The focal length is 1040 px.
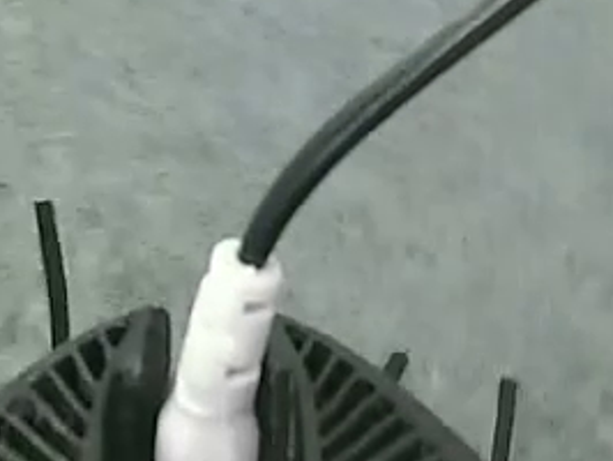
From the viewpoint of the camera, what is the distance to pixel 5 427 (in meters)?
0.104

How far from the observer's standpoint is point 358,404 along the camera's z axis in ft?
0.373

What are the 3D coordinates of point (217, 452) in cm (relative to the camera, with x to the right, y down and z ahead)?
(-1.0, 2.5, 12.0)

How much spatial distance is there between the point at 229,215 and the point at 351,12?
0.336ft

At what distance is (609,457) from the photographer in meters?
0.312

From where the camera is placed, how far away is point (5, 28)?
1.171 feet

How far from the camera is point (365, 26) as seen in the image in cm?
38.3

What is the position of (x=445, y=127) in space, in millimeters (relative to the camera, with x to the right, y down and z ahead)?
(49, -36, 365)

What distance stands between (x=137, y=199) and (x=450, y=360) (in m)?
0.110

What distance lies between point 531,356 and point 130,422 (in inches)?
8.96

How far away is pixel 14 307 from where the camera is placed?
30.7 centimetres

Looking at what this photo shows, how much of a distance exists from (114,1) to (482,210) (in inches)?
5.96

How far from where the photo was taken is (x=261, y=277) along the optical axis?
0.384 ft

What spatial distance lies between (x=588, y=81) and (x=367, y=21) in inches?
3.36

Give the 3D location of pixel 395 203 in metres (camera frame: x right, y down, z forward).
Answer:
(0.029, -0.009, 0.345)

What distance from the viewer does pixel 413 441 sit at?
4.06 inches

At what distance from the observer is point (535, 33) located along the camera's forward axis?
39.7 cm
